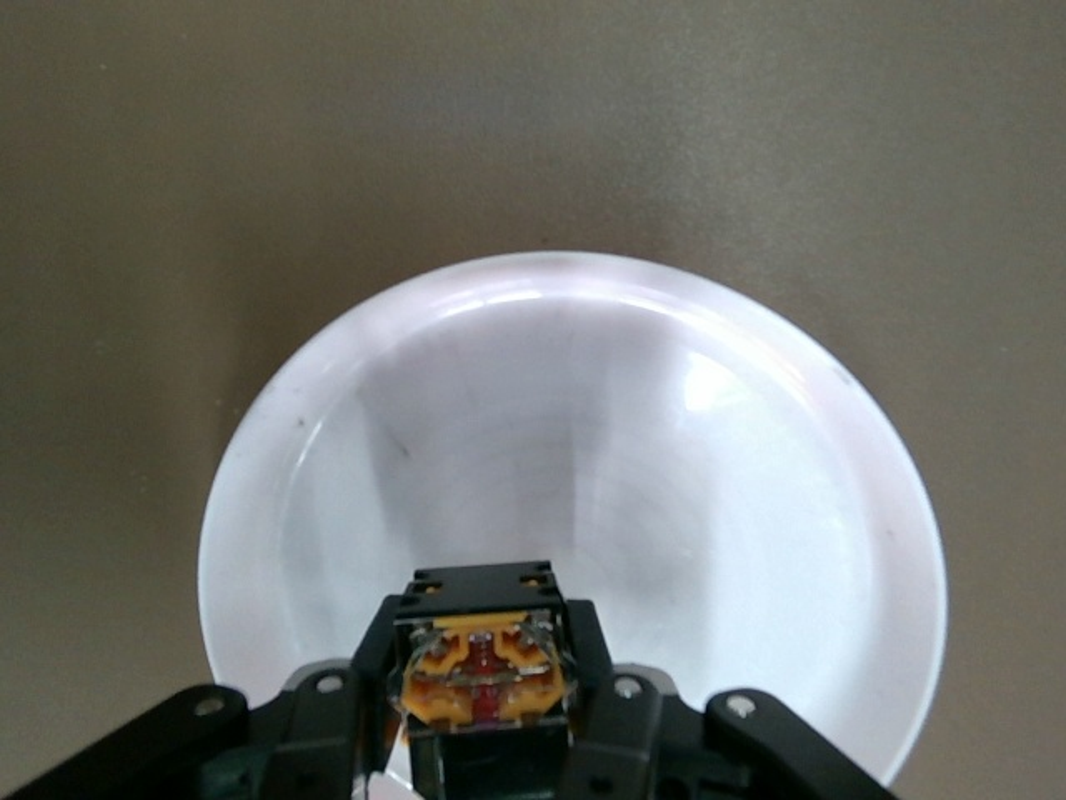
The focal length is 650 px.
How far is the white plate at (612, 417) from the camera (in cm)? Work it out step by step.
Physical span ≈ 17.1 cm
Edge pixels: (226, 453), (938, 542)
Apparent span = √((938 − 226)² + (542 − 453)²) = 718 px
Distance = focal length × physical span / apparent span = 650 × 17.1 / 718 = 15.5 cm
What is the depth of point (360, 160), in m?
0.158
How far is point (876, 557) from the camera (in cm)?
15.9
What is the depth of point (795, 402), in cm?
15.1
